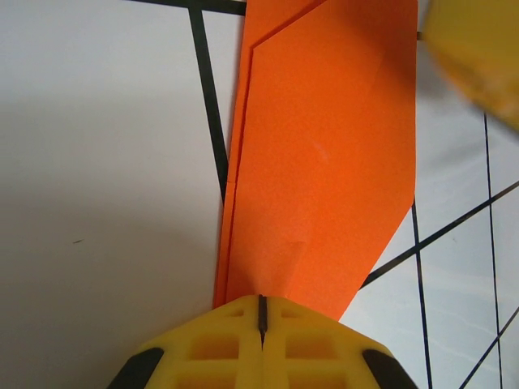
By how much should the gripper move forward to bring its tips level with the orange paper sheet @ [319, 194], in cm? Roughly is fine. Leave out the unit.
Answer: 3
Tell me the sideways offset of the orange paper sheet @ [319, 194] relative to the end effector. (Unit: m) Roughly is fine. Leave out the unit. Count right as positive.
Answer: 0.02
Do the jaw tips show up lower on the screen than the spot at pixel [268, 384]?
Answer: no
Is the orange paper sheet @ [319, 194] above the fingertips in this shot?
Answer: yes
